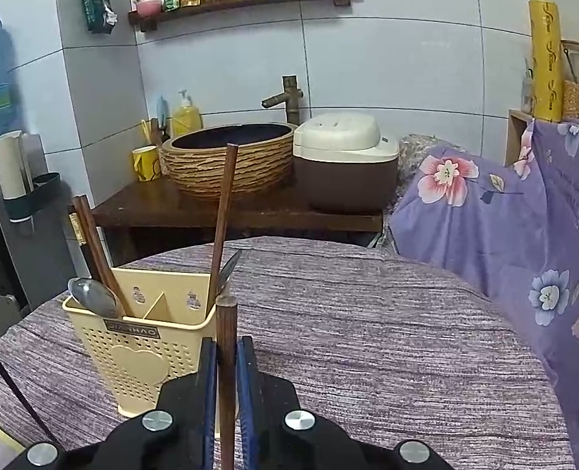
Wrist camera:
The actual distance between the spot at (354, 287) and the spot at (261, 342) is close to 7 in.
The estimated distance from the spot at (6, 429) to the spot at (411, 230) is 31 in.
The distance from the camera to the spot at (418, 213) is 30 in.
